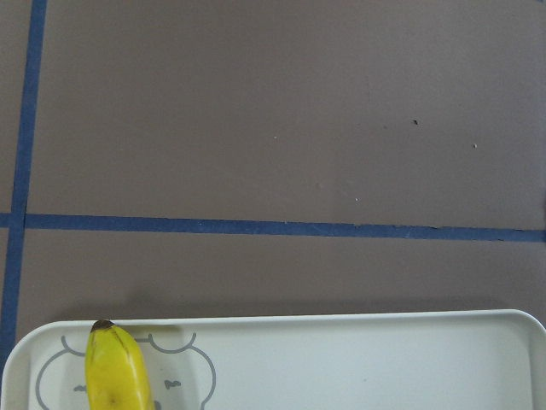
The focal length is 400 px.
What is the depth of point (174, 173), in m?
0.282
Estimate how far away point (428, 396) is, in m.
0.289
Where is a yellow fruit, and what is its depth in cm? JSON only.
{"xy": [116, 375], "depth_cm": 22.8}
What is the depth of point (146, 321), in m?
0.259
